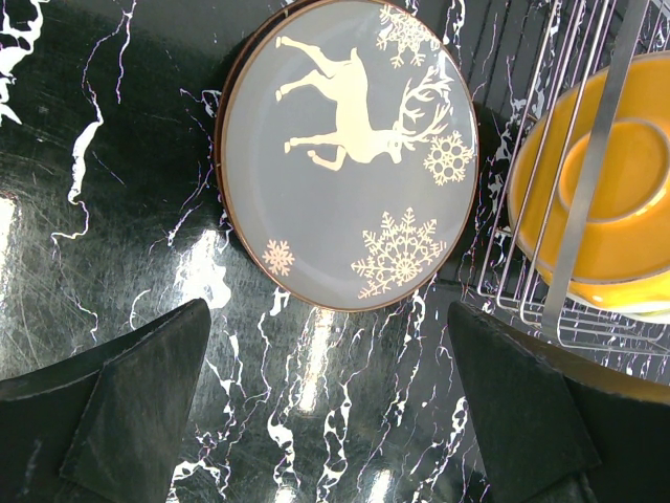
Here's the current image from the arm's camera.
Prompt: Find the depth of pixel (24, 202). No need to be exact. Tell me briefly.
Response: The distance between the lens and pixel (24, 202) is 9 inches.

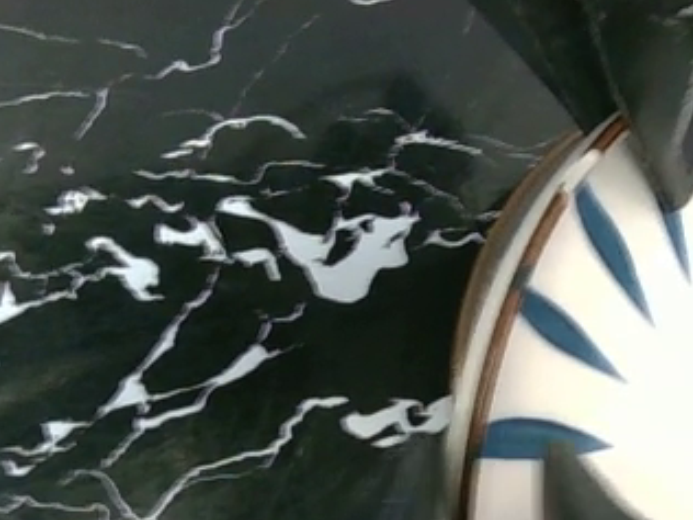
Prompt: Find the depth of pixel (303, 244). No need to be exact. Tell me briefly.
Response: The distance between the lens and pixel (303, 244) is 11 inches.

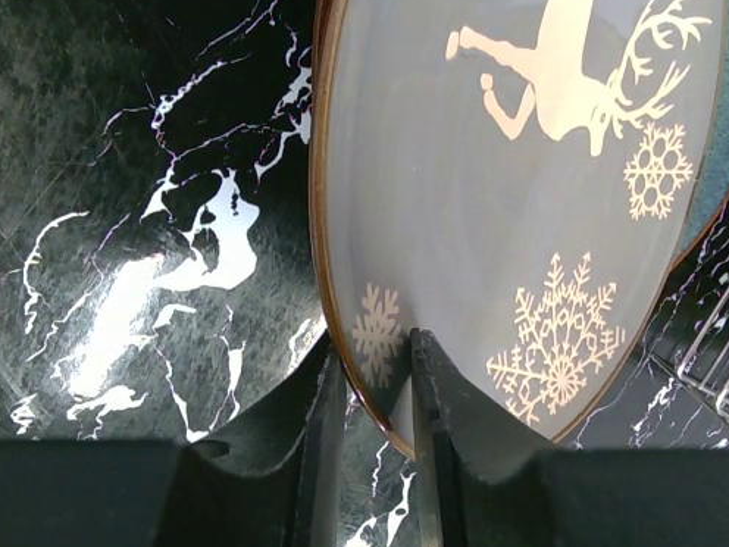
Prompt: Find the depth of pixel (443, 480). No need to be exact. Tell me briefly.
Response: The distance between the lens and pixel (443, 480) is 3 inches.

